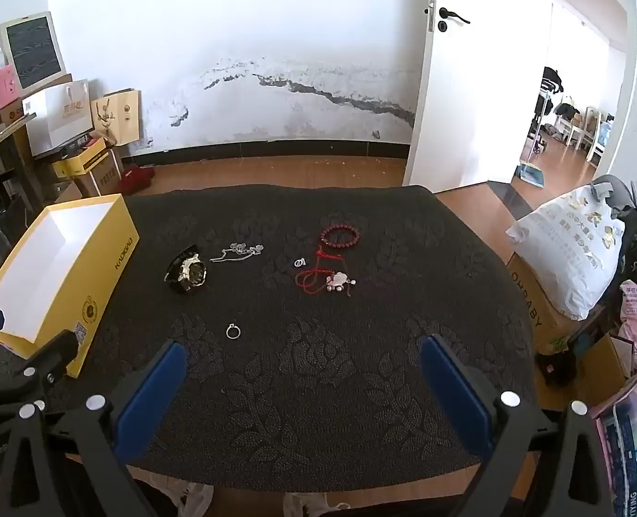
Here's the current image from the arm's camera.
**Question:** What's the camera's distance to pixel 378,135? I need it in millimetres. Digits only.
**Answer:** 1668

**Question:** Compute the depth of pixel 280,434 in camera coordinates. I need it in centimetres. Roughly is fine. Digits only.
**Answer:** 28

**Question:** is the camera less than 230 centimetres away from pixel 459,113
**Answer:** Yes

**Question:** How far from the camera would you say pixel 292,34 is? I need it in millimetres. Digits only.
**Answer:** 1193

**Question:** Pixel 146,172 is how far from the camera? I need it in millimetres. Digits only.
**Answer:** 1464

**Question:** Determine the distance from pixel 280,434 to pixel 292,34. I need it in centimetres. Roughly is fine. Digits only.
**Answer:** 169

